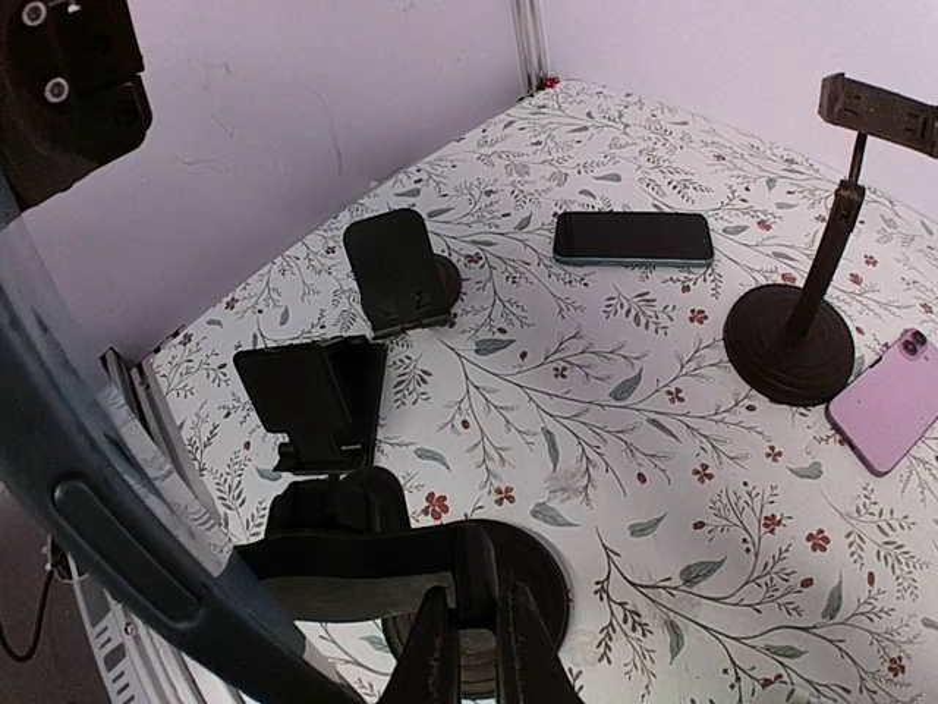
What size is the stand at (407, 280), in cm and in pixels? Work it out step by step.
Physical size: about 9.9 cm
Edge pixels: (388, 212), (421, 326)
Size in the image = sqrt((421 - 388)^2 + (326 - 212)^2) = 119 px
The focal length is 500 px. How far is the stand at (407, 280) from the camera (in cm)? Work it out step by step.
Distance from the camera = focal length * physical size / size in the image = 500 * 9.9 / 119 = 41.6 cm
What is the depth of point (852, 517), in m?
0.250
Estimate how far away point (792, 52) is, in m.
0.414
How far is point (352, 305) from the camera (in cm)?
45.5
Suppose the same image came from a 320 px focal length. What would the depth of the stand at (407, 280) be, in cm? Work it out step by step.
Distance from the camera = focal length * physical size / size in the image = 320 * 9.9 / 119 = 26.6 cm
